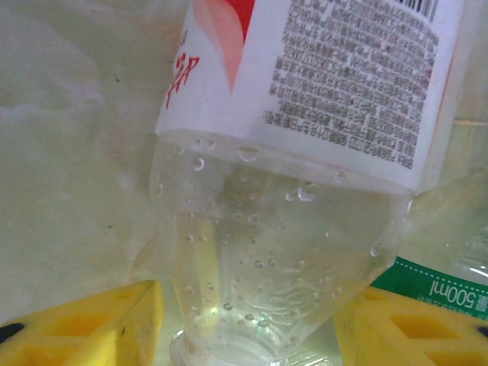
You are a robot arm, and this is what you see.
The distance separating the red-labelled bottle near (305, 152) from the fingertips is 0.056 metres.
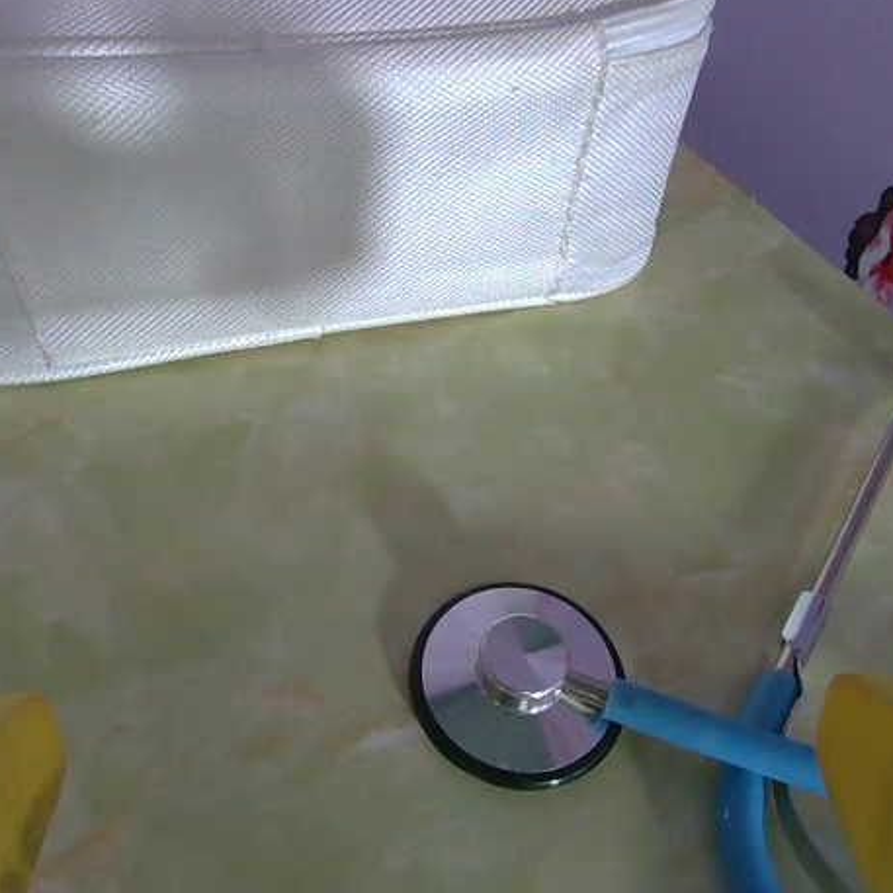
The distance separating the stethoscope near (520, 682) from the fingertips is 0.065 metres.
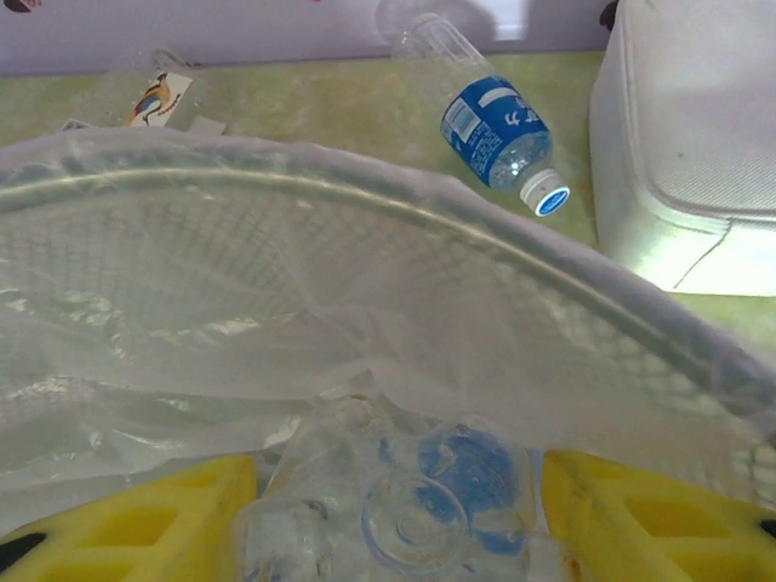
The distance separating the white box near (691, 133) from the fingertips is 0.299 metres.
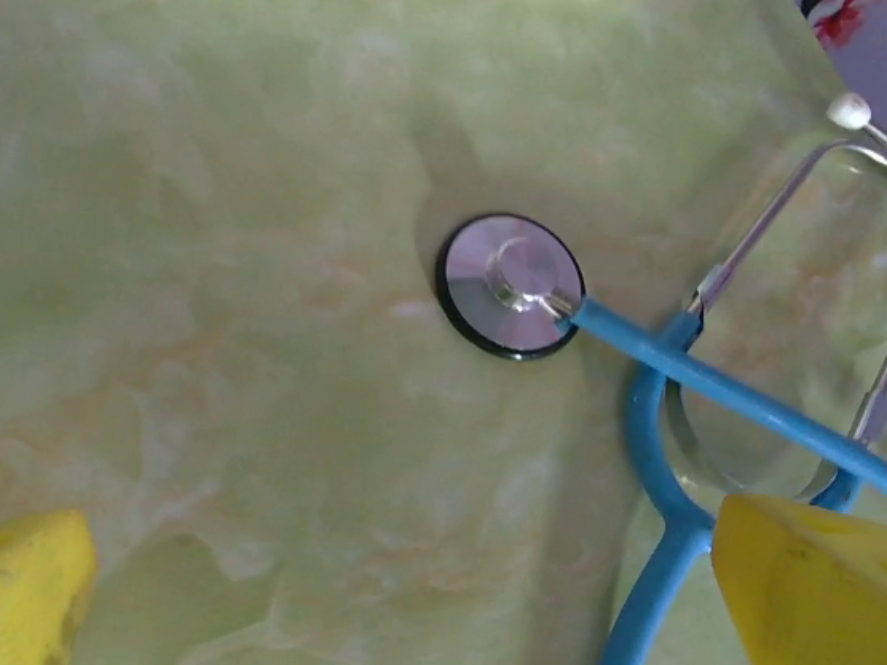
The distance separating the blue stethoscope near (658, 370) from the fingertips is 0.108 metres.
